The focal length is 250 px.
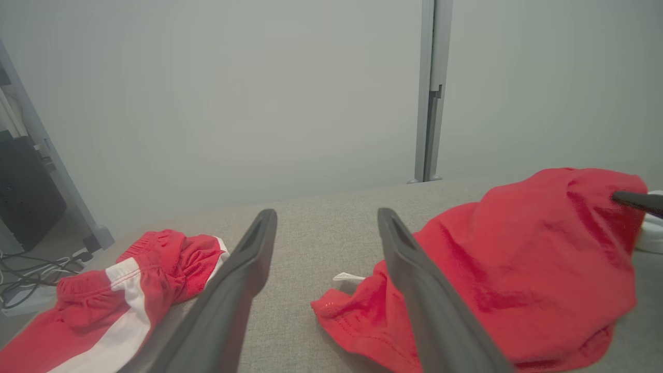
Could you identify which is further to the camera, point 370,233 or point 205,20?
point 205,20

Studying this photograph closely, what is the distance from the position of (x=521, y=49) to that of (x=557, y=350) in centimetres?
75.4

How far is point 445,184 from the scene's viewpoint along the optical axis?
17.85 inches

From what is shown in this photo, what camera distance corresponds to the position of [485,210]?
26.3cm

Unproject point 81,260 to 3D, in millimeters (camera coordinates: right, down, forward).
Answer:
(-971, 246, 952)

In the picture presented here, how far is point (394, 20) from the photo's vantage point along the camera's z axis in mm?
580

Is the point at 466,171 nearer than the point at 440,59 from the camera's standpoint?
No

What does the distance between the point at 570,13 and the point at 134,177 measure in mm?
1206

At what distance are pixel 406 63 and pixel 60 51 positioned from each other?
79.7 centimetres

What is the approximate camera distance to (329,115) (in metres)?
0.658

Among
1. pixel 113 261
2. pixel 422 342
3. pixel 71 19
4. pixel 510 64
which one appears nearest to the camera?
pixel 422 342

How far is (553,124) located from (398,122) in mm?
476

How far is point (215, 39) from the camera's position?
56.0cm

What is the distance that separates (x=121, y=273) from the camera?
0.661 feet

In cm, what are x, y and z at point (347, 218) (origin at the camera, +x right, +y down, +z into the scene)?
(2.6, 2.9, 36.8)

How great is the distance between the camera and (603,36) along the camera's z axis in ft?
2.013

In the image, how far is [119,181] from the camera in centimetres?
67.1

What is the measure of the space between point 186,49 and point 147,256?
54.1 centimetres

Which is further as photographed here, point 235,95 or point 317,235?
point 235,95

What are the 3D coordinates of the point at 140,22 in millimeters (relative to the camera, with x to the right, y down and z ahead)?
(-412, -383, 527)

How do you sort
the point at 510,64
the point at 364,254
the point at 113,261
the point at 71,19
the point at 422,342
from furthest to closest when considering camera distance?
the point at 510,64
the point at 71,19
the point at 113,261
the point at 364,254
the point at 422,342

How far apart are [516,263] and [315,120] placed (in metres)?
0.555

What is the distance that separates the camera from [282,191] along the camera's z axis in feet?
2.416
